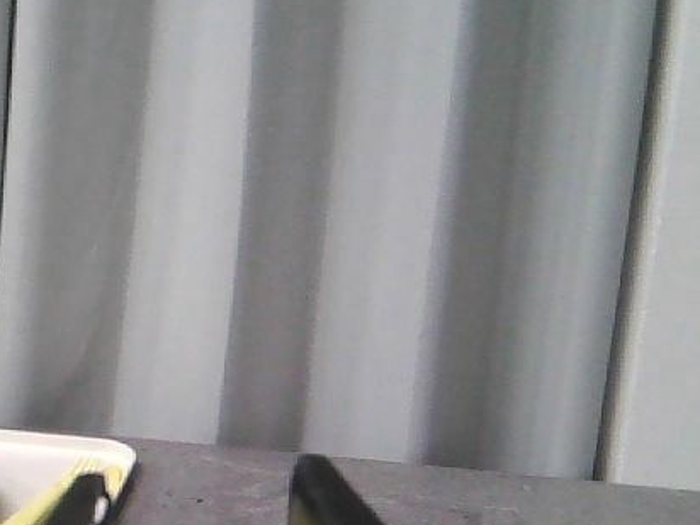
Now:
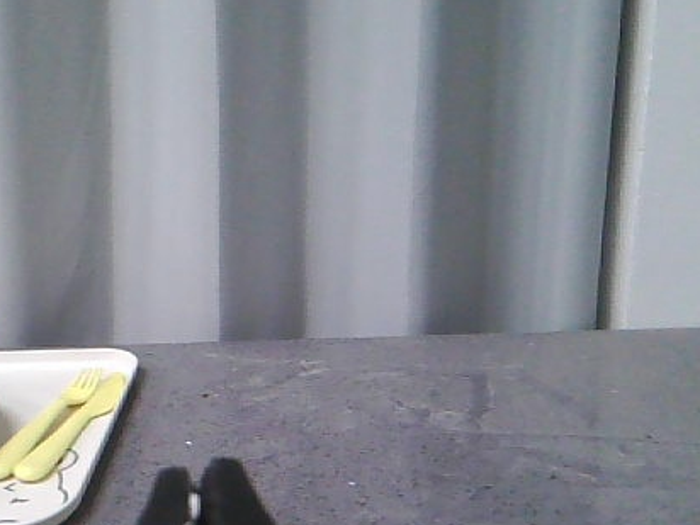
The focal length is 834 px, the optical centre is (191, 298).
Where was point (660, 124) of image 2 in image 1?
[668, 289]
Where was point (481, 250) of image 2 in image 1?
[485, 387]
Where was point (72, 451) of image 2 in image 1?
out of view
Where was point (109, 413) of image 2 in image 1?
hidden
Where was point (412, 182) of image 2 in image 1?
[423, 313]
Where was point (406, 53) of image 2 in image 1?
[430, 191]
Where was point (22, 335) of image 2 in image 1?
[23, 414]
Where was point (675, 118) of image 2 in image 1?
[683, 285]
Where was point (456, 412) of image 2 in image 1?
out of view
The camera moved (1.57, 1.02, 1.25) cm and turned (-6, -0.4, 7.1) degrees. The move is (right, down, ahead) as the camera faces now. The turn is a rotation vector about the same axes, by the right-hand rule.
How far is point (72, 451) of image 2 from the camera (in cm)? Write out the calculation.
In image 1: out of view, so can't triangulate
Estimated depth ≈ 56.3 cm
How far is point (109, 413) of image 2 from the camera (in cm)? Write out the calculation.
In image 1: hidden, so can't triangulate
Estimated depth ≈ 61.3 cm
